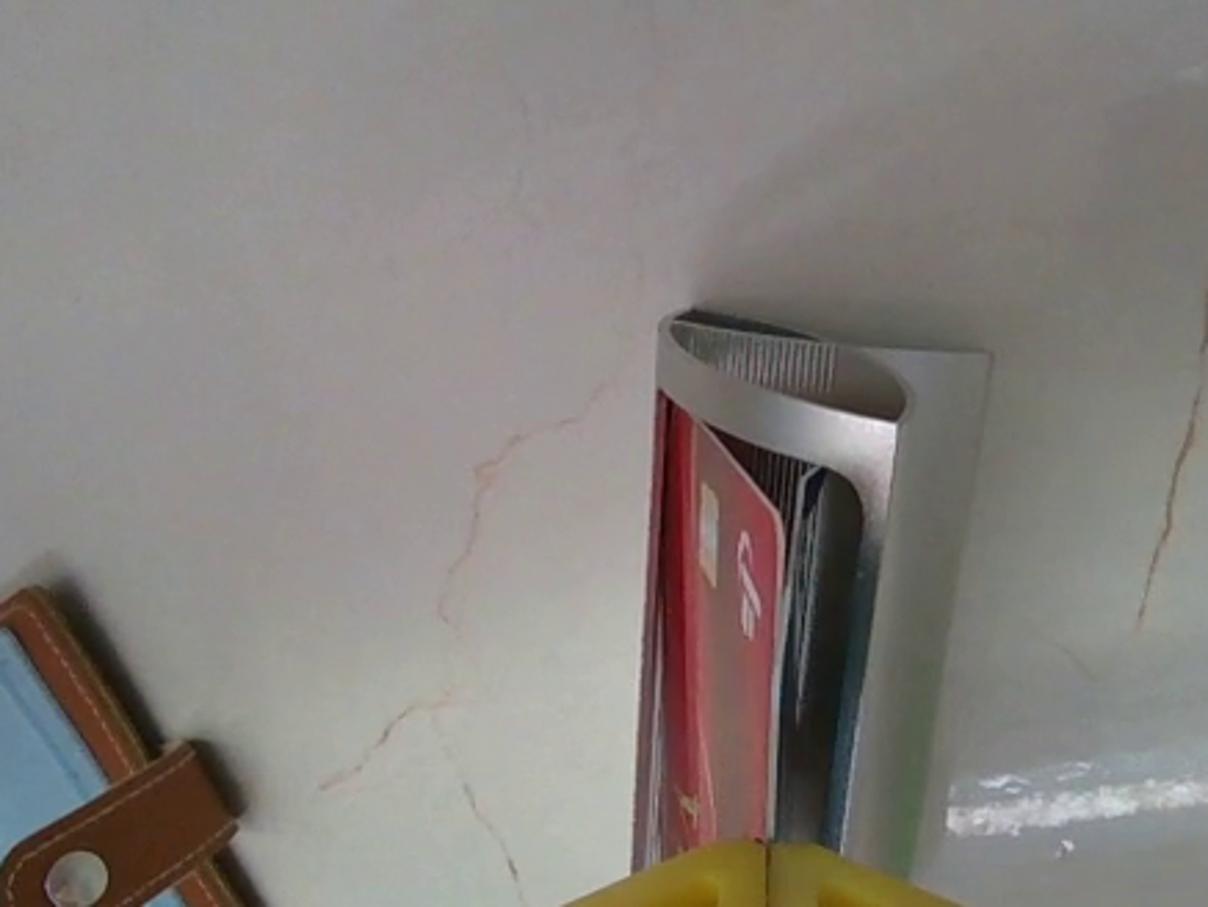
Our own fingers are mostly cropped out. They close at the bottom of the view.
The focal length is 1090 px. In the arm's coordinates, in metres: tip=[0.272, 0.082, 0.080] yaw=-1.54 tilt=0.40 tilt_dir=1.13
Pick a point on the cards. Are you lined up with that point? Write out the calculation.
Cards: at (805, 595)
Going straight down, the gripper lands at: (937, 623)
Offset right in the picture: about -0.008 m
Offset up in the picture: about 0.015 m
Picture right, in the arm's axes = (cos(yaw), sin(yaw)) = (cos(-1.54), sin(-1.54)) = (0.031, -1.000)
Picture up, in the arm's axes = (-sin(yaw), cos(yaw)) = (1.000, 0.031)
Move = offset right * picture right + offset up * picture up = -0.008 * (0.031, -1.000) + 0.015 * (1.000, 0.031) = (0.015, 0.008) m
Goal = tip + move = (0.272, 0.082) + (0.015, 0.008) = (0.287, 0.090) m
Distance to move = sqrt(0.015^2 + 0.008^2) = 0.017 m
Lined up (within 0.02 m)? 0.017 < 0.02, so yes
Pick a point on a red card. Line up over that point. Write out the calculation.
Red card: at (711, 648)
Going straight down, the gripper lands at: (937, 623)
Offset right in the picture: about -0.023 m
Offset up in the picture: about 0.004 m
Picture right, in the arm's axes = (cos(yaw), sin(yaw)) = (cos(-1.54), sin(-1.54)) = (0.031, -1.000)
Picture up, in the arm's axes = (-sin(yaw), cos(yaw)) = (1.000, 0.031)
Move = offset right * picture right + offset up * picture up = -0.023 * (0.031, -1.000) + 0.004 * (1.000, 0.031) = (0.003, 0.023) m
Goal = tip + move = (0.272, 0.082) + (0.003, 0.023) = (0.275, 0.105) m
Distance to move = sqrt(0.003^2 + 0.023^2) = 0.023 m
Lined up already (within 0.02 m)? 0.023 >= 0.02, so no
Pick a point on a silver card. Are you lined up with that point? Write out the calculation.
Silver card: at (830, 429)
Going straight down, the gripper lands at: (937, 623)
Offset right in the picture: about -0.007 m
Offset up in the picture: about 0.033 m
Picture right, in the arm's axes = (cos(yaw), sin(yaw)) = (cos(-1.54), sin(-1.54)) = (0.031, -1.000)
Picture up, in the arm's axes = (-sin(yaw), cos(yaw)) = (1.000, 0.031)
Move = offset right * picture right + offset up * picture up = -0.007 * (0.031, -1.000) + 0.033 * (1.000, 0.031) = (0.033, 0.008) m
Goal = tip + move = (0.272, 0.082) + (0.033, 0.008) = (0.305, 0.090) m
Distance to move = sqrt(0.033^2 + 0.008^2) = 0.034 m
Lined up (within 0.02 m)? 0.034 >= 0.02, so no
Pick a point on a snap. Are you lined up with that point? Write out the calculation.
Snap: at (73, 883)
Going straight down, the gripper lands at: (937, 623)
Offset right in the picture: about -0.141 m
Offset up in the picture: about -0.057 m
Picture right, in the arm's axes = (cos(yaw), sin(yaw)) = (cos(-1.54), sin(-1.54)) = (0.031, -1.000)
Picture up, in the arm's axes = (-sin(yaw), cos(yaw)) = (1.000, 0.031)
Move = offset right * picture right + offset up * picture up = -0.141 * (0.031, -1.000) + (-0.057) * (1.000, 0.031) = (-0.061, 0.139) m
Goal = tip + move = (0.272, 0.082) + (-0.061, 0.139) = (0.211, 0.221) m
Distance to move = sqrt((-0.061)^2 + 0.139^2) = 0.152 m
Lined up (within 0.02 m)? 0.152 >= 0.02, so no
